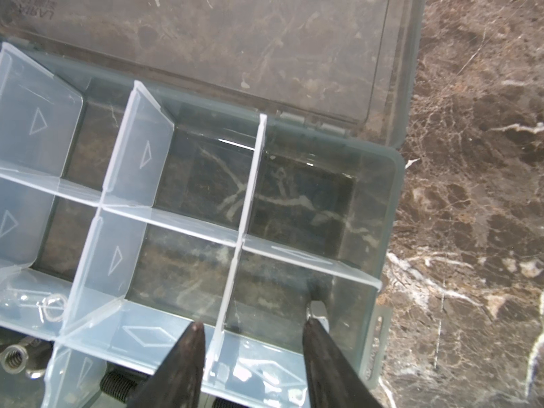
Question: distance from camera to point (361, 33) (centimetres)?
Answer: Somewhere near 18.3 cm.

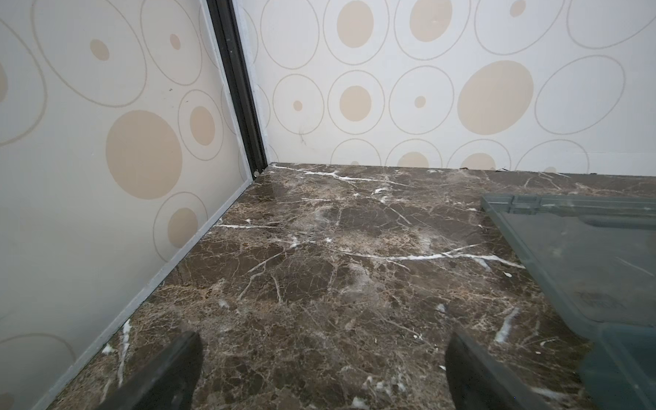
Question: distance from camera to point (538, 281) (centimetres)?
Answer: Somewhere near 24.0 cm.

